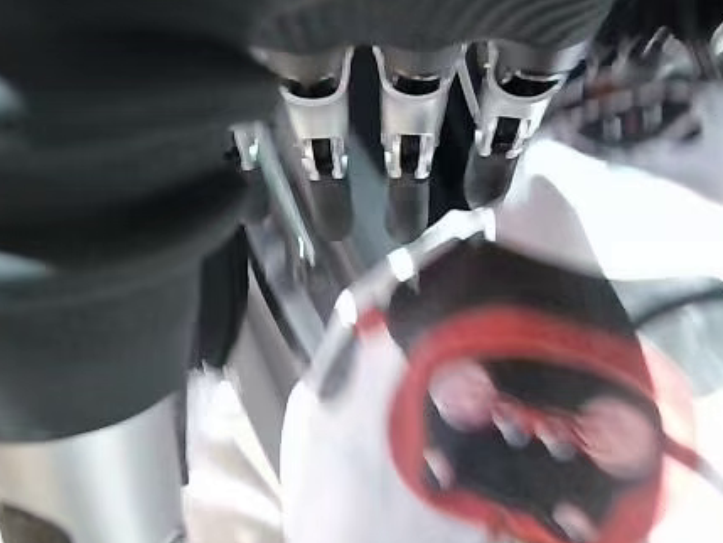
At what distance from the camera does point x=24, y=498 appear? I need it in centimeters. Format: JSON
=> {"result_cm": 6.7}
Guess how far point x=216, y=193 is from the lens. I need it in centimeters. Format: JSON
=> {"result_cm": 6.2}
Depth of point x=113, y=218 from the viewer? I need it in centimeters. Format: JSON
=> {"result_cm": 5.5}
Depth of point x=617, y=437 from the viewer? I need it in centimeters. Format: JSON
=> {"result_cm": 13.8}
What distance is point x=10, y=535 from the camera at? I need it in centimeters. Format: JSON
=> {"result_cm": 7.0}
What's the z-distance of point x=78, y=417 from the camera? I need it in centimeters. Format: JSON
=> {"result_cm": 6.3}
Estimate depth: point x=176, y=437. I need it in centimeters. Format: JSON
=> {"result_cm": 7.7}
What's the as-the-crow-flies distance from point x=216, y=193 to point x=113, y=218? I need it in centimeters. Format: JSON
=> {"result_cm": 1.2}
